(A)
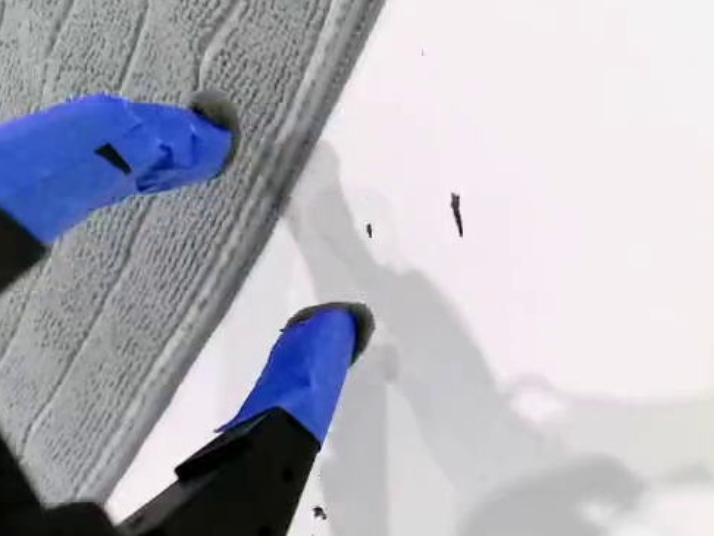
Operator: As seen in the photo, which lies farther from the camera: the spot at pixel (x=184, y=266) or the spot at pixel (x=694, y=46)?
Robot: The spot at pixel (x=184, y=266)
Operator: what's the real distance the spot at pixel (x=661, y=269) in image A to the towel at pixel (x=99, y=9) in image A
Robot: 169 millimeters
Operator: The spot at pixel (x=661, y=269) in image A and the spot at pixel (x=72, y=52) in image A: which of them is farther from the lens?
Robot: The spot at pixel (x=72, y=52) in image A
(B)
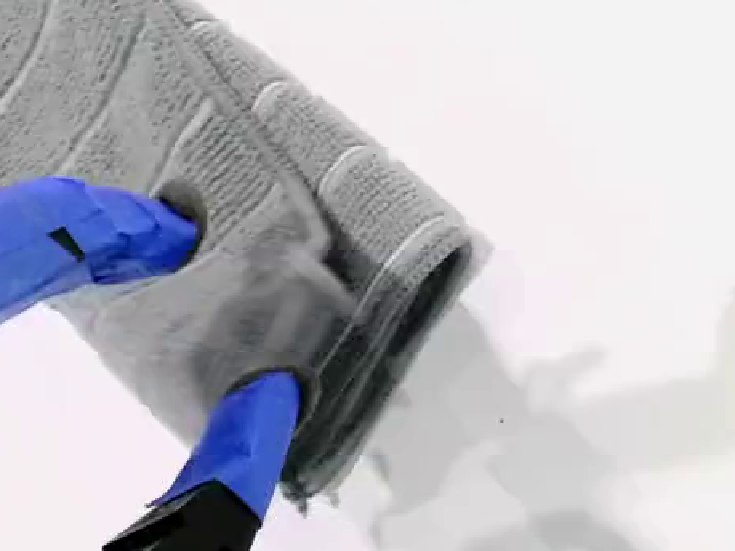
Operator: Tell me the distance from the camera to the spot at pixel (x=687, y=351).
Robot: 165 millimeters
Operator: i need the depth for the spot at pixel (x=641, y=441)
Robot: 175 millimeters
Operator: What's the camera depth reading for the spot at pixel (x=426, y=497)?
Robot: 204 millimeters
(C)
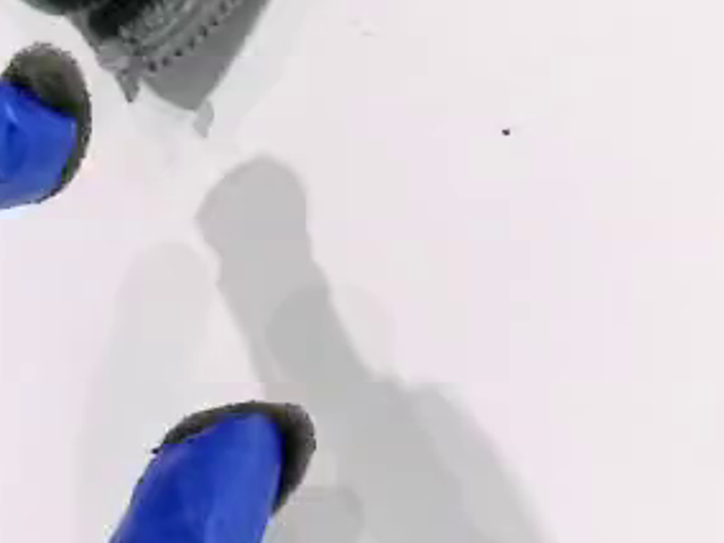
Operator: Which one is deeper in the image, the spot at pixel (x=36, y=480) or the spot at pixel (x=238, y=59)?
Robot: The spot at pixel (x=36, y=480)
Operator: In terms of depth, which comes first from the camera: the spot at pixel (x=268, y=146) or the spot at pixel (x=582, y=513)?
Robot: The spot at pixel (x=582, y=513)
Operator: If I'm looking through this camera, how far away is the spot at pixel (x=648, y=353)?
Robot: 145 millimeters
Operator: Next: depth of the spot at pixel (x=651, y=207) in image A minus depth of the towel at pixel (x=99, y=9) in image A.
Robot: -71 millimeters
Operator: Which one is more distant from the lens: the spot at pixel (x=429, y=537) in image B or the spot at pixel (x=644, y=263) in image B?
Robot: The spot at pixel (x=429, y=537) in image B
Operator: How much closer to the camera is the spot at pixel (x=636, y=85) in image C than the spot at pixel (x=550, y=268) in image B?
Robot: 30 millimeters
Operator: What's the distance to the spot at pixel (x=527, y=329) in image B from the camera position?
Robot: 179 millimeters
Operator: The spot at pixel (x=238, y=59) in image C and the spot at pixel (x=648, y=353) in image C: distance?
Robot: 77 millimeters
